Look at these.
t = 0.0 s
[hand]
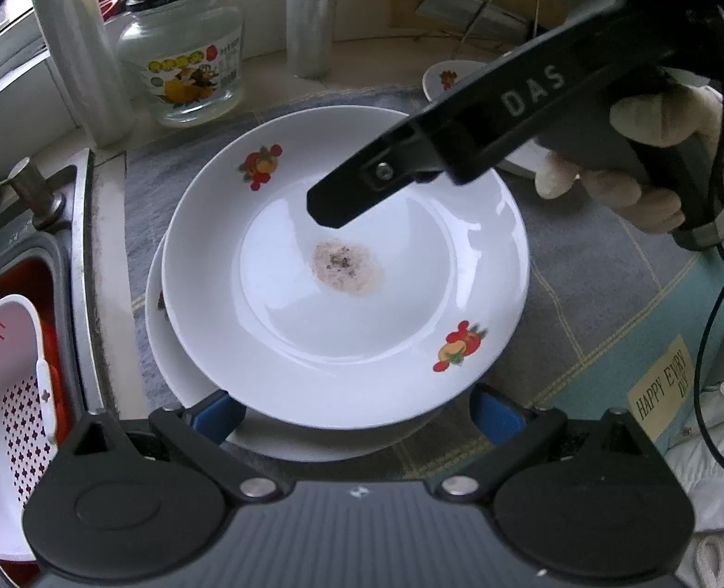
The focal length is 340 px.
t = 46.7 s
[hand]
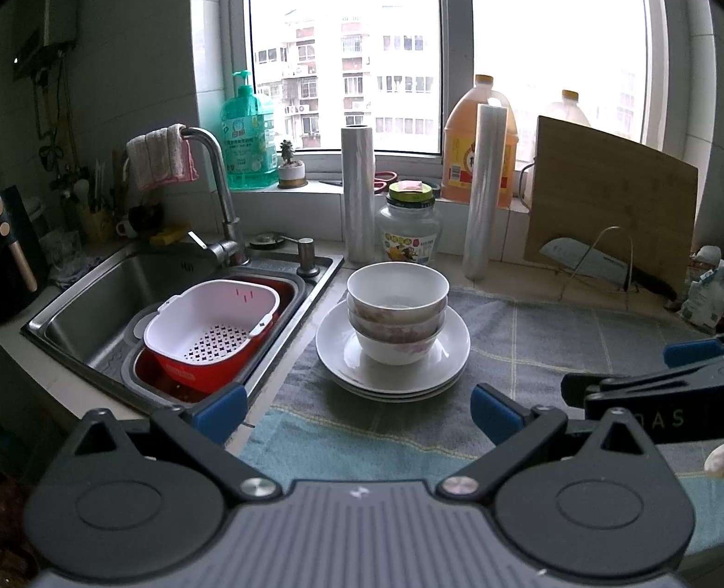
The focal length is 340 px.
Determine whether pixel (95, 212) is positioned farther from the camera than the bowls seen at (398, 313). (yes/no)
yes
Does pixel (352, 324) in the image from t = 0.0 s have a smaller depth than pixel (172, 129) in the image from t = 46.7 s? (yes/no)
yes
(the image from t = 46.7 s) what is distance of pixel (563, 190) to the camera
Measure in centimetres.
47.6
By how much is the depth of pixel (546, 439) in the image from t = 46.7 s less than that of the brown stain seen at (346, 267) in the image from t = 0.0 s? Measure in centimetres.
9.9
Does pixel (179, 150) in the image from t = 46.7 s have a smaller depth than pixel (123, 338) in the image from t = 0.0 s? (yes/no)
no
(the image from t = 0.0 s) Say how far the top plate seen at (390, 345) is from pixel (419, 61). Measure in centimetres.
34.9
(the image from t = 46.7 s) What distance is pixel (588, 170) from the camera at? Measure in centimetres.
45.3
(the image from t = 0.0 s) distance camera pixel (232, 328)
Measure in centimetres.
14.4
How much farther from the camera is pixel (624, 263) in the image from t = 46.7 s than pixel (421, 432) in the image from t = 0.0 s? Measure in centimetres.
29.3
